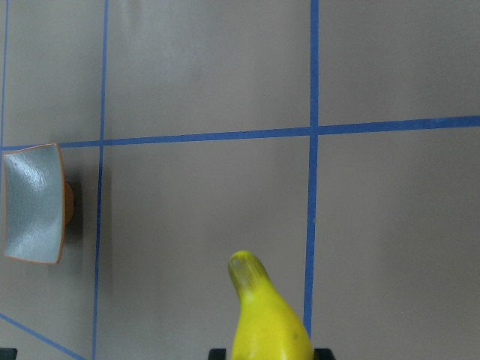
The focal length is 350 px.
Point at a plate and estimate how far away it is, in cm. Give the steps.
Position in the image: (34, 202)
Endpoints: (37, 146), (40, 263)
Span in the image = √((40 − 37)² + (263 − 146)²) = 117 px
Actual span ≈ 21.3 cm
Distance from the camera = focal length × actual span / span in the image = 350 × 21.3 / 117 = 63.7 cm
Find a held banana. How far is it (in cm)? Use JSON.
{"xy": [268, 325], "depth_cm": 15.1}
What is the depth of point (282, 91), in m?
0.42
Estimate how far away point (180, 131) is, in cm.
51.6
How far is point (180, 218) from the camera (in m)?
0.51
